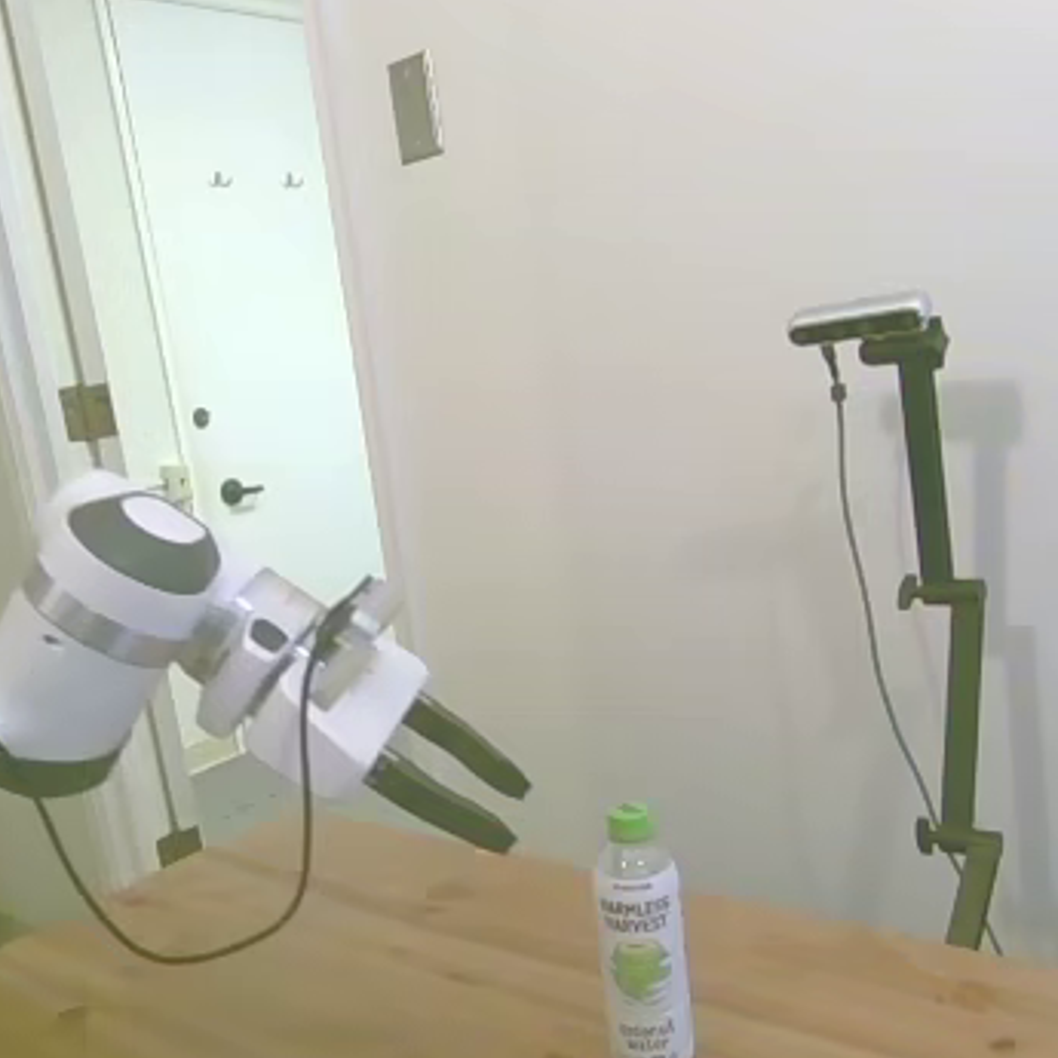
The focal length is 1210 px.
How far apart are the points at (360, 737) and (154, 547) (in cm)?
15.8
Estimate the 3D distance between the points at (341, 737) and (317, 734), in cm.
1.4
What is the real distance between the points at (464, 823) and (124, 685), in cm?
21.7
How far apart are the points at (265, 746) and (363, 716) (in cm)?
6.8
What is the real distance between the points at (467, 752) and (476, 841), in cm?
9.4
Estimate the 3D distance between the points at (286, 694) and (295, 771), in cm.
4.5
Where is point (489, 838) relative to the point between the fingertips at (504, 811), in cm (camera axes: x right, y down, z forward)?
-1.1, 1.2, -4.5
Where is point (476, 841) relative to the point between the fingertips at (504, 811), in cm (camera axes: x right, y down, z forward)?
-1.8, 1.4, -4.4
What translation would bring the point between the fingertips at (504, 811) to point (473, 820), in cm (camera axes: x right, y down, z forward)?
-2.0, 0.0, -5.0
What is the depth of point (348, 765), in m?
0.69
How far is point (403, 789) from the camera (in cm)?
72.8
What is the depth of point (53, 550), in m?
0.65
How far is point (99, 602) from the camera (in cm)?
64.0
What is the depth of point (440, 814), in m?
0.73
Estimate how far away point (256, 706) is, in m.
0.69
